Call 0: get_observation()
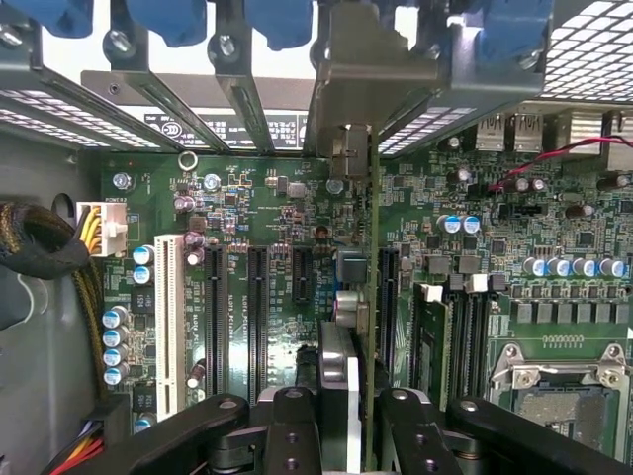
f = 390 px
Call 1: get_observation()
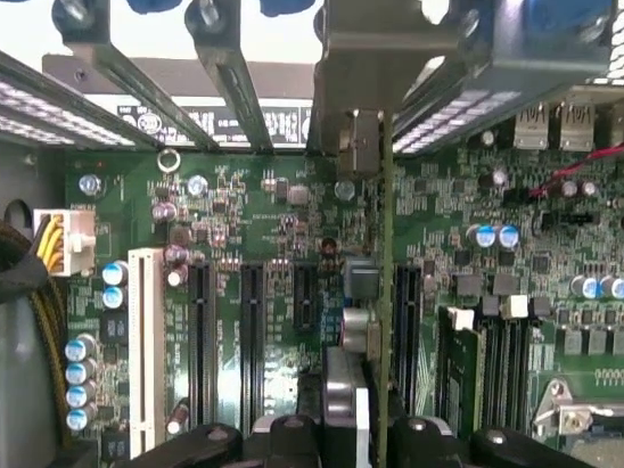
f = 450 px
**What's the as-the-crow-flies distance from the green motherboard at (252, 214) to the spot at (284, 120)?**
approx 0.040 m

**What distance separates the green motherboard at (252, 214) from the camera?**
The camera is 0.180 m from the green motherboard at (252, 214).

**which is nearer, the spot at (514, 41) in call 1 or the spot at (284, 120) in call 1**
It's the spot at (514, 41) in call 1.

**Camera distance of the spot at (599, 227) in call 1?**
I'd estimate 0.185 m.

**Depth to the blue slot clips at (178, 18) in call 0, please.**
That's 0.066 m.

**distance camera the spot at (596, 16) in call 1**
It's roughly 0.067 m from the lens.

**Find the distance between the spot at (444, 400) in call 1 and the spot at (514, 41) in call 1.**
0.149 m

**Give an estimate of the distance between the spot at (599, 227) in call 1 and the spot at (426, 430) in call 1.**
The distance is about 0.134 m.

